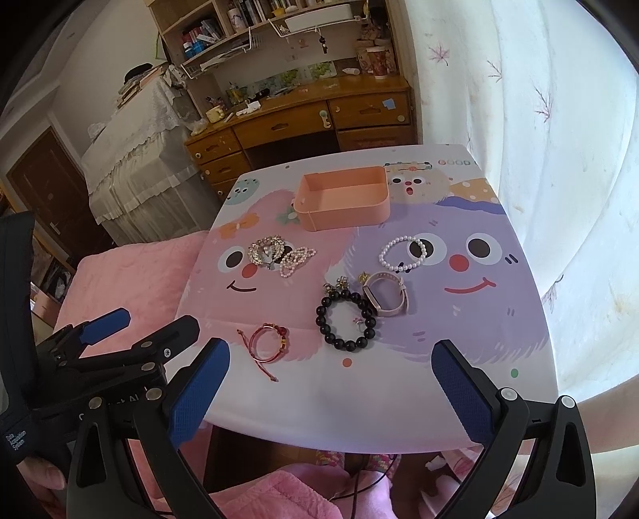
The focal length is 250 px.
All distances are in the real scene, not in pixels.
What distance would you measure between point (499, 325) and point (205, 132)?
143.3 centimetres

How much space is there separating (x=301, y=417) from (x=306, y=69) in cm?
167.2

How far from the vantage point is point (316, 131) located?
3.243 feet

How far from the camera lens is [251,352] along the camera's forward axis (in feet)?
1.15

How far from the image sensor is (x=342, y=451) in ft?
0.81

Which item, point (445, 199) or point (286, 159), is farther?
point (286, 159)

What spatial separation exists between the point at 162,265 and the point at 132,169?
1023 millimetres

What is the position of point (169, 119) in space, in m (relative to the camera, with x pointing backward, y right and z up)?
(-1.010, -0.958, 0.923)

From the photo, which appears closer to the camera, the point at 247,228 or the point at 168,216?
the point at 247,228

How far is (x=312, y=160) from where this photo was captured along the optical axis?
63.2 centimetres

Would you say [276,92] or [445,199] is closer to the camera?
[445,199]

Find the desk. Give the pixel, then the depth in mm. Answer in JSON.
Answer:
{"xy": [303, 116], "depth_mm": 927}

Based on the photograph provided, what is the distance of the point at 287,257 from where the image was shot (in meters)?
0.44

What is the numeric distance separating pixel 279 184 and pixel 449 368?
1.988ft

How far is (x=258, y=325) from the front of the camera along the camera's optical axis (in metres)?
0.38

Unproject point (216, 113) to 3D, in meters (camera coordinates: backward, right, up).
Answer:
(-1.047, -0.638, 0.899)

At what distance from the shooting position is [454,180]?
458 mm

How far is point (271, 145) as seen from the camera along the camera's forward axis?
1.10 meters
